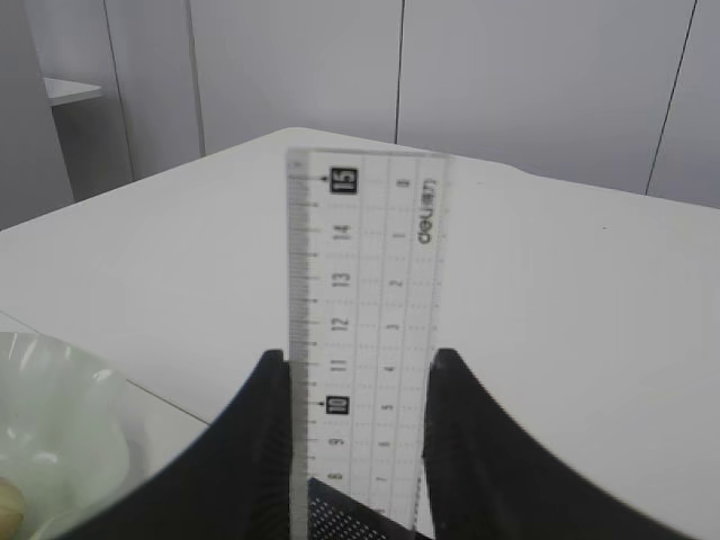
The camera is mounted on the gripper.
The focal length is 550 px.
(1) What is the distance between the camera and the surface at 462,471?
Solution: I'd estimate 7.8 centimetres.
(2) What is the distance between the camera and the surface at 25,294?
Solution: I'd estimate 50.0 centimetres.
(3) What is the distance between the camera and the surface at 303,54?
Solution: I'd estimate 99.0 centimetres.
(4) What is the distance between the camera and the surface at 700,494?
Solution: I'd estimate 31.1 centimetres.
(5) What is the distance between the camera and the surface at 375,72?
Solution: I'd estimate 93.7 centimetres.
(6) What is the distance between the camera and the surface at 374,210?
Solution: I'd estimate 9.8 centimetres.
